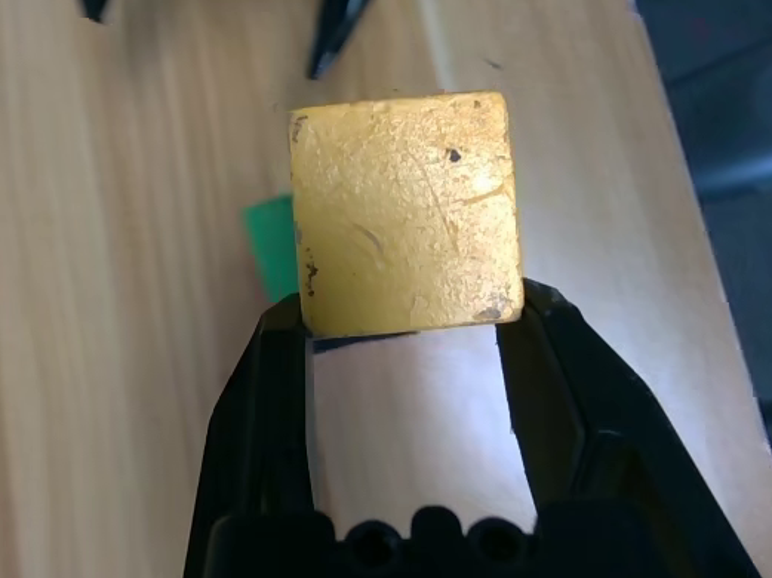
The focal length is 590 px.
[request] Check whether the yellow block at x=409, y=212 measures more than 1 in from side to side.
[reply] Yes
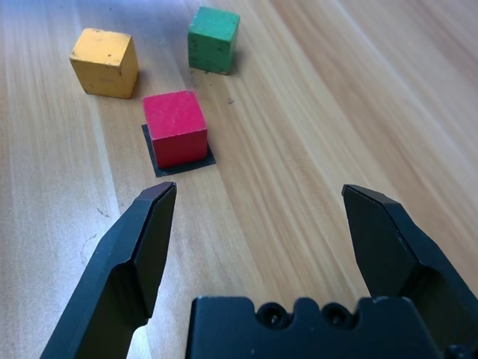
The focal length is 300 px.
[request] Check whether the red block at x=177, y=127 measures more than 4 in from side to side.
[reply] No
